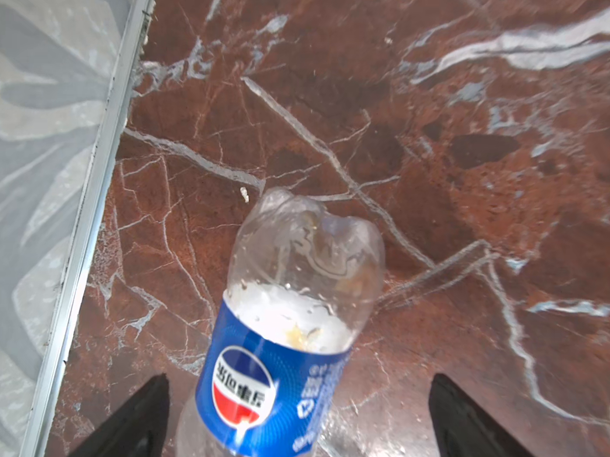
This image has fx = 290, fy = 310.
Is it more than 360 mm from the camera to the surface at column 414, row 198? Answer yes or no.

no

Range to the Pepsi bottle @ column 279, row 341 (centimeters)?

10.2 cm from the camera.

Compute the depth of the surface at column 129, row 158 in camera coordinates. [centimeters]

That's 19.0 cm.

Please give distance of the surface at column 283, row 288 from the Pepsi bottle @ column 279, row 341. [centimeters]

Approximately 1.7 cm.

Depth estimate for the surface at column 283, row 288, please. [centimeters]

10.2 cm.

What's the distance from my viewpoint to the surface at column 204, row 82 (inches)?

It's about 6.9 in away.

